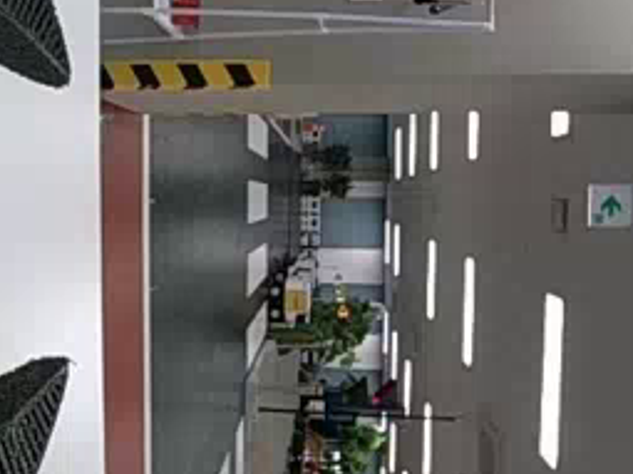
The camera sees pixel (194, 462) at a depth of 429 cm.
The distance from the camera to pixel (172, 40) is 199 cm.
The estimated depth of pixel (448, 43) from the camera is 199 cm.
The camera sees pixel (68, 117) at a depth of 51 cm.
